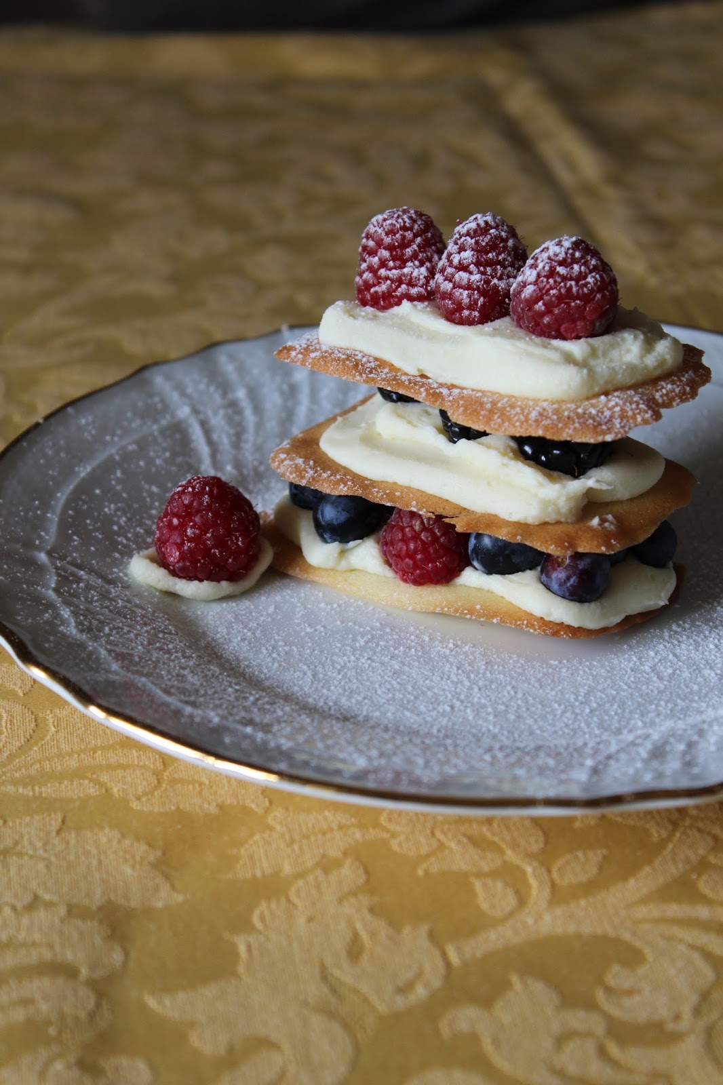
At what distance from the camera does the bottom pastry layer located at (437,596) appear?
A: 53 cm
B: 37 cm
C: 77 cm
B
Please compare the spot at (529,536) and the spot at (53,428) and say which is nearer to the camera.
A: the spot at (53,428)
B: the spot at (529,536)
B
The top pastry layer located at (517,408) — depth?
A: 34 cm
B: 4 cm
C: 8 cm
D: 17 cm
A
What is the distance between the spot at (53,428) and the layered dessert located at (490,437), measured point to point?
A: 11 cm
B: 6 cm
A
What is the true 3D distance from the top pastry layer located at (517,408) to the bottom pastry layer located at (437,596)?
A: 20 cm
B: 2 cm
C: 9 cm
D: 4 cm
D
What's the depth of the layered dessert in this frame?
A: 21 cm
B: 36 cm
B
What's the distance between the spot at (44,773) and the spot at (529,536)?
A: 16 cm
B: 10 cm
B
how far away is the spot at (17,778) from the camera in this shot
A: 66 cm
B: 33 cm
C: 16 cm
B
